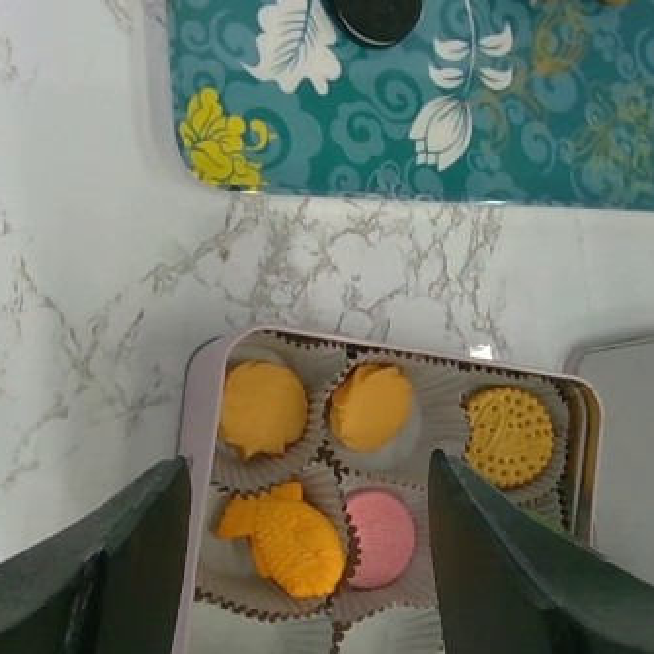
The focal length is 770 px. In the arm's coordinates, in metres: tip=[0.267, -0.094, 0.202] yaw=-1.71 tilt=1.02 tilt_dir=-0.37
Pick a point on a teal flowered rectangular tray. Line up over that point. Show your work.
Teal flowered rectangular tray: pixel (500, 122)
Going straight down, the gripper lands at: (152, 461)
Offset right in the picture ≈ 0.175 m
Offset up in the picture ≈ 0.174 m
Picture right, in the arm's axes = (cos(yaw), sin(yaw)) = (cos(-1.71), sin(-1.71)) = (-0.139, -0.990)
Picture up, in the arm's axes = (-sin(yaw), cos(yaw)) = (0.990, -0.139)
Move = offset right × picture right + offset up × picture up = 0.175 × (-0.139, -0.990) + 0.174 × (0.990, -0.139) = (0.148, -0.197) m
New position = tip + move = (0.267, -0.094) + (0.148, -0.197) = (0.415, -0.291) m
Length of the move = √(0.148² + (-0.197)²) = 0.246 m
Lined up before the move (within 0.02 m)? 0.246 ≥ 0.02, so no
